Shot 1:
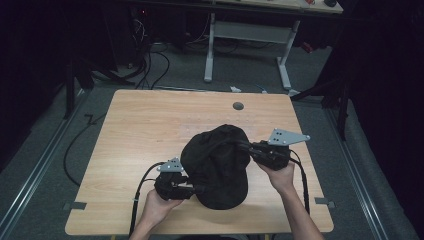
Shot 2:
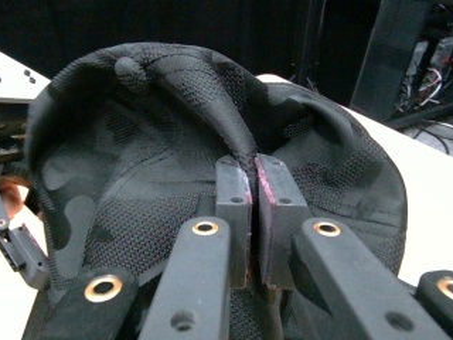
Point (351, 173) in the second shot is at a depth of 120 mm.
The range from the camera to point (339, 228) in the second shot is 71 mm.
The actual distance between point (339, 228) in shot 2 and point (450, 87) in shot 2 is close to 2530 mm.
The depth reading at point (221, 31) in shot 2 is 1622 mm.
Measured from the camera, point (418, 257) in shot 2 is 303 mm away.
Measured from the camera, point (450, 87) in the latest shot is 2050 mm away.
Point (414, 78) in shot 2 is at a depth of 1842 mm.
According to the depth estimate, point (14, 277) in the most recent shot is 301 mm from the camera.
